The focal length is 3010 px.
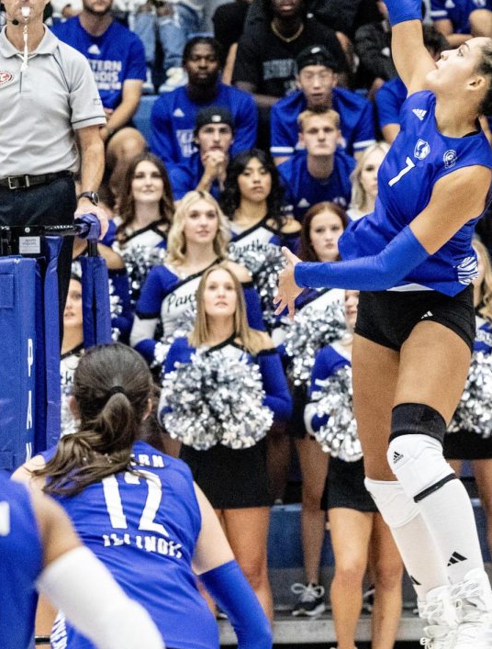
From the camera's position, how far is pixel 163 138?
2023 centimetres

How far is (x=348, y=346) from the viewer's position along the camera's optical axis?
643 inches

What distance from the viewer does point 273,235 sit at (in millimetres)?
17631

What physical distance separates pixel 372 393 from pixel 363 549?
4941mm

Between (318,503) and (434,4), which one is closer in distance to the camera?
(318,503)

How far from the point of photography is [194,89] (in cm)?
1993

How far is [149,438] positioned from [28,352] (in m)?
5.72

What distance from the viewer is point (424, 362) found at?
32.2ft

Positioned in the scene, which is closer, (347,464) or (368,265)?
(368,265)

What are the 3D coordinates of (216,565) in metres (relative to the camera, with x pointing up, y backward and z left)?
(-0.63, -7.87, 0.08)

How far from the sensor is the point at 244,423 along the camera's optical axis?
614 inches

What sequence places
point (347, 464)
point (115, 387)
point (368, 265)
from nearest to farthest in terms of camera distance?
point (115, 387) → point (368, 265) → point (347, 464)

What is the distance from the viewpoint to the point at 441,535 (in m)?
10.0

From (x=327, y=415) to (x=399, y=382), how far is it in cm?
572

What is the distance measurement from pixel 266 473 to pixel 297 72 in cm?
487

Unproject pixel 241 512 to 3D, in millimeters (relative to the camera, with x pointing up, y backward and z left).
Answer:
(-979, -15690, 22)

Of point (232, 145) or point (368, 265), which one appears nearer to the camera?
point (368, 265)

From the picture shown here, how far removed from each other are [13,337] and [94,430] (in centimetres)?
304

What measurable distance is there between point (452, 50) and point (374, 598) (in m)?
6.14

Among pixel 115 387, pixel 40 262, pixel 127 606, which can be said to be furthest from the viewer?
pixel 40 262

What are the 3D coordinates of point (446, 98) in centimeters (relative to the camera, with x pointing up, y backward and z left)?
(74, -983, -65)

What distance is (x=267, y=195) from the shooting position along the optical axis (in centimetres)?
1782

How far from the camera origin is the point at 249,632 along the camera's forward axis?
304 inches
